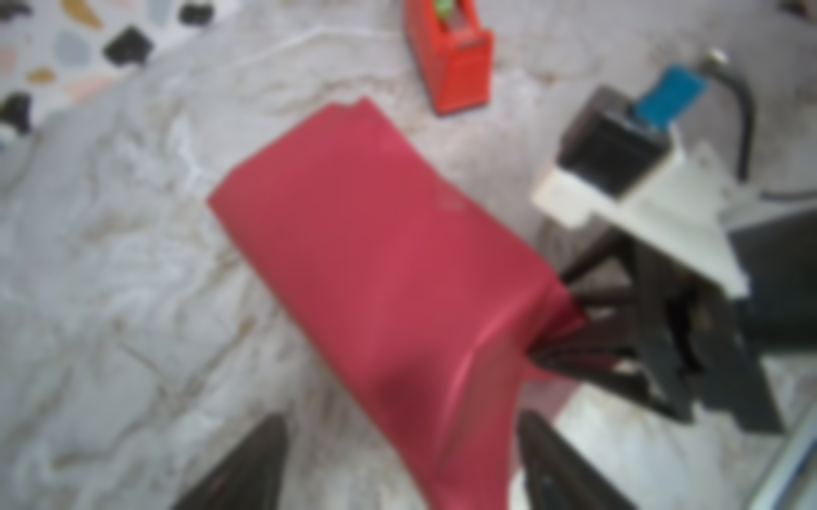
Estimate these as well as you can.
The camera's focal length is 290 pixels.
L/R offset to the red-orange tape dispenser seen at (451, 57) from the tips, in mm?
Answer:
right: 49 millimeters
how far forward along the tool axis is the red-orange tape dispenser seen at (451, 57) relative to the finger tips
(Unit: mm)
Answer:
258 millimeters
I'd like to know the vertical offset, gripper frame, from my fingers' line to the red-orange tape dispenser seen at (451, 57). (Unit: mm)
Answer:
up: 133 millimeters
